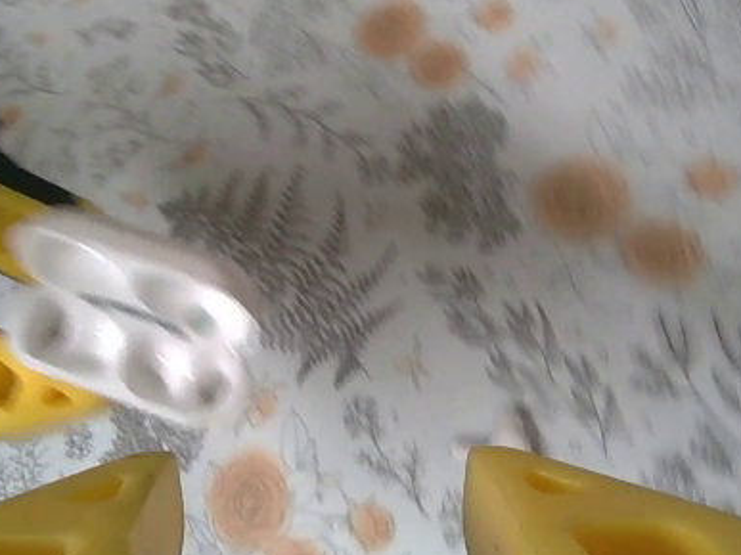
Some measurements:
<question>How far does the open case at (133, 324) sit from the gripper fingertips?
A) 94 millimetres
B) 137 millimetres</question>
<answer>A)</answer>
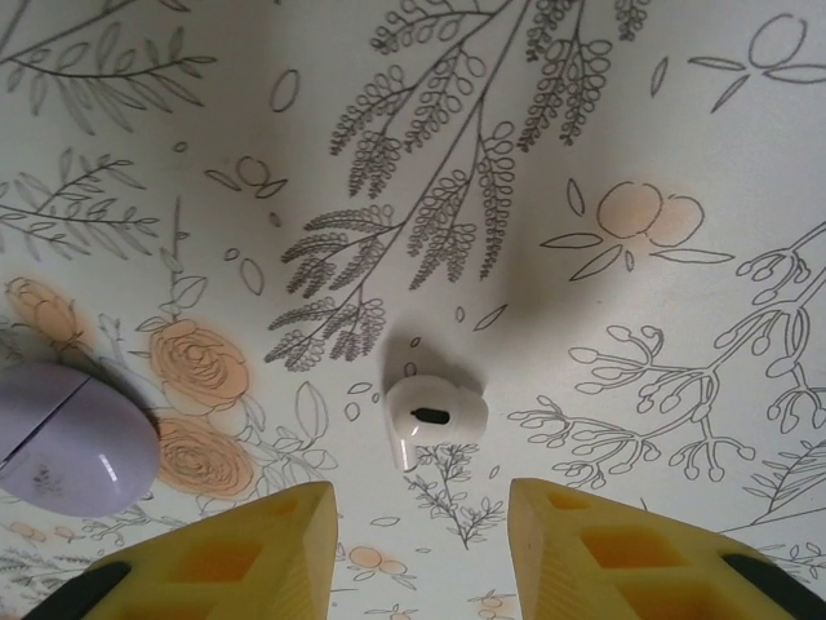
<question>How far does the purple disc at (66, 439) sit from the gripper fingertips?
A) 86 millimetres
B) 141 millimetres</question>
<answer>A)</answer>
